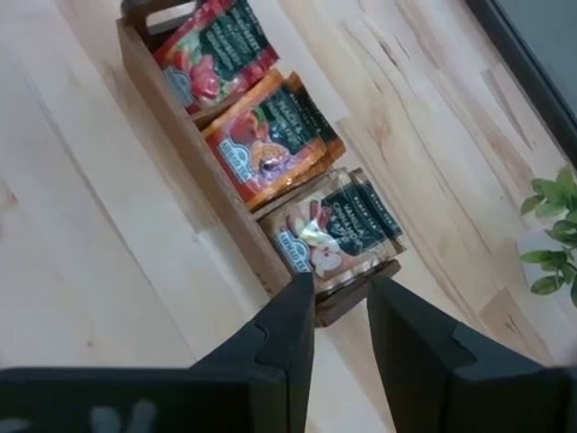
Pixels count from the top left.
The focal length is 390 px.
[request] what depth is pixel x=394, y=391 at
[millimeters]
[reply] The camera sees pixel x=394, y=391 at a depth of 83 millimetres.
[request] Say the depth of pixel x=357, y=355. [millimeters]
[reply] The camera sees pixel x=357, y=355 at a depth of 304 millimetres.
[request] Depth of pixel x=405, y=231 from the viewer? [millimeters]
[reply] The distance from the camera to pixel x=405, y=231 is 345 millimetres.
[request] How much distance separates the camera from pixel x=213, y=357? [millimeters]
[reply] Looking through the camera, pixel x=213, y=357 is about 62 millimetres away.
